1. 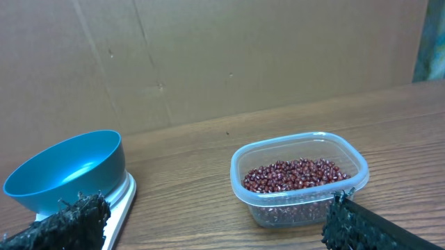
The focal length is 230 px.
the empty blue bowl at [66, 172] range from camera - 16.1 inches
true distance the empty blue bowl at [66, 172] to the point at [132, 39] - 13.3 inches
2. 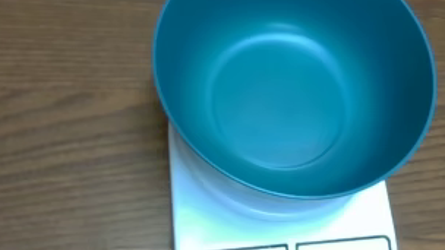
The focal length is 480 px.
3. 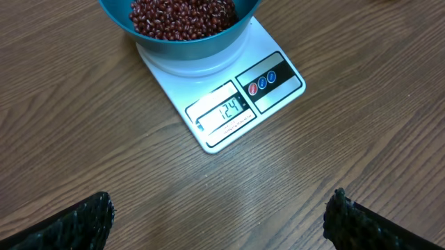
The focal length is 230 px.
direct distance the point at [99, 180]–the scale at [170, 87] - 5.4 inches
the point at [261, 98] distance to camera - 10.8 inches
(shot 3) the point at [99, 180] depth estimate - 10.3 inches
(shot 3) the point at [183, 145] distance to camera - 10.8 inches
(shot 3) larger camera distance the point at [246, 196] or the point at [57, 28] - The point at [57, 28]
